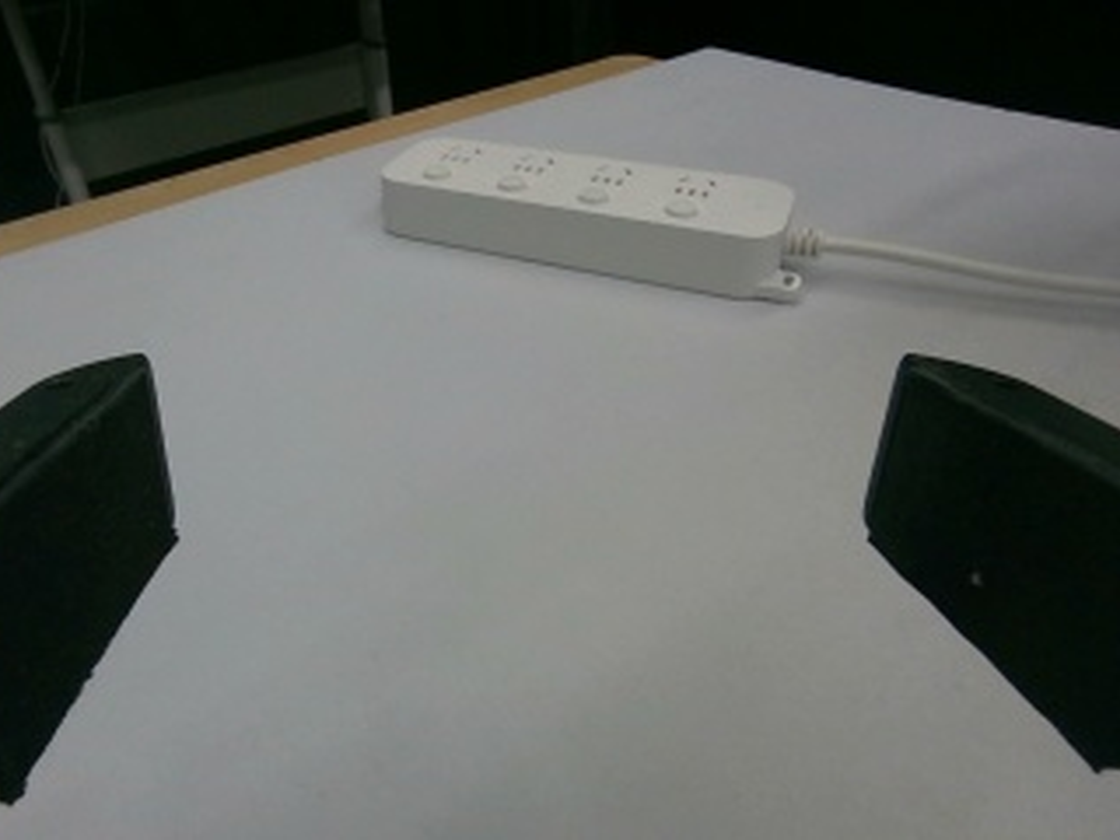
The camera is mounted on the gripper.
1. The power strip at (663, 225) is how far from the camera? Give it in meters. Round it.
Roughly 0.34 meters
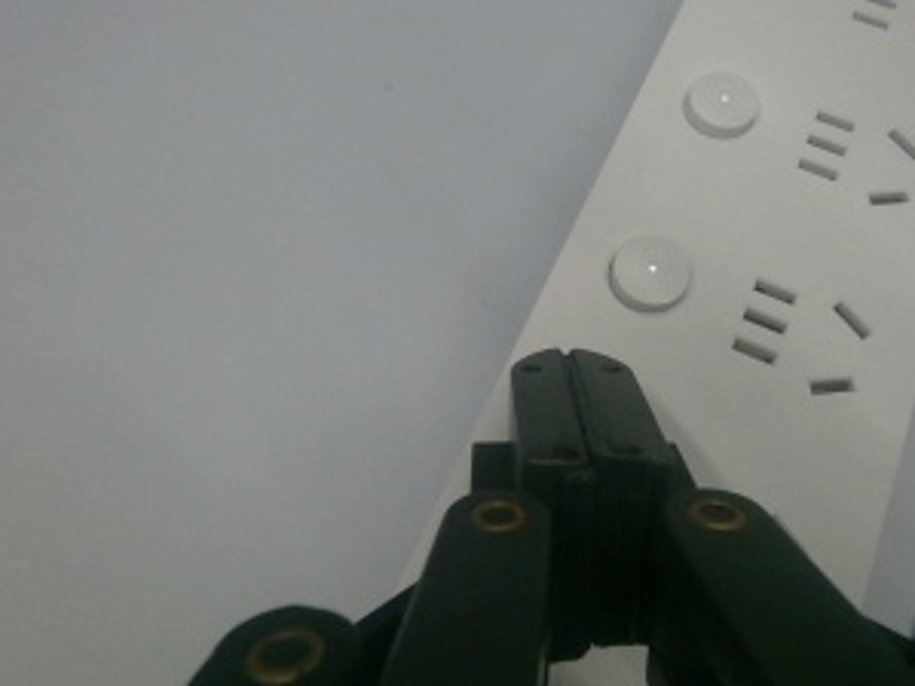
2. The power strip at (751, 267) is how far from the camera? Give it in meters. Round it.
Roughly 0.12 meters
